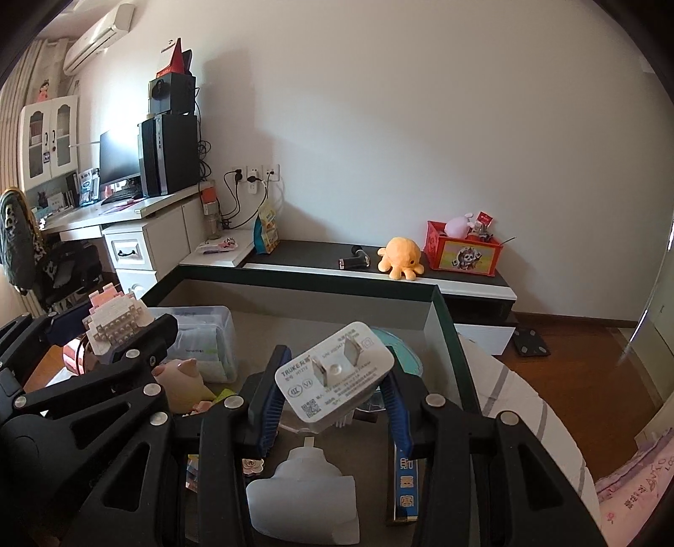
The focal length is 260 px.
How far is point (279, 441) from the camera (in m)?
0.147
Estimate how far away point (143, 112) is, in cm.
95.1
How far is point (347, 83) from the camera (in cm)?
88.9
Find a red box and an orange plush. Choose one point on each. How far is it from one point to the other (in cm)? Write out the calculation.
Red box: at (447, 253), depth ≈ 102.7 cm
Orange plush: at (401, 257), depth ≈ 97.7 cm
Difference in the image plane ≈ 23.0 cm
Depth difference = 102.7 − 97.7 = 5.0 cm
Straight-line distance = √(difference in the image plane² + depth difference²) = √(23.0² + 5.0²) = 23.5 cm
